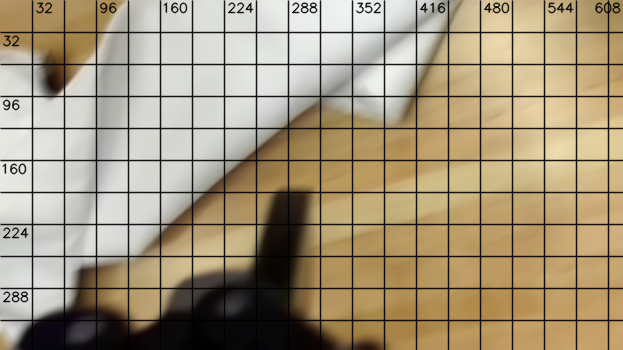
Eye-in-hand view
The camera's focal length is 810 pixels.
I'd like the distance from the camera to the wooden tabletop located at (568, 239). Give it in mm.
494
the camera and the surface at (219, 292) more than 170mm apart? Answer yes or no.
No.
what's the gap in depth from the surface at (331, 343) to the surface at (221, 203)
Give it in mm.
489
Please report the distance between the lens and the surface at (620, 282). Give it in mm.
485
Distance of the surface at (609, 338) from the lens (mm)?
494
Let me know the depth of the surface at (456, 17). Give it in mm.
495
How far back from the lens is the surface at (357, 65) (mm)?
493
